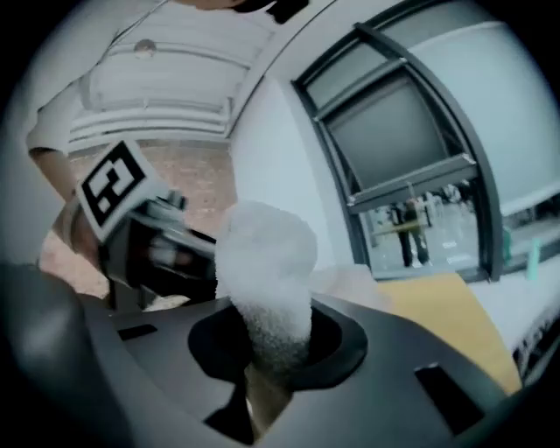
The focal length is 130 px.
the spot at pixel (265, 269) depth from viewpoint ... 72 millimeters
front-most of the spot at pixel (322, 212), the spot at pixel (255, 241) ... the spot at pixel (255, 241)
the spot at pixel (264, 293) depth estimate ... 68 millimeters
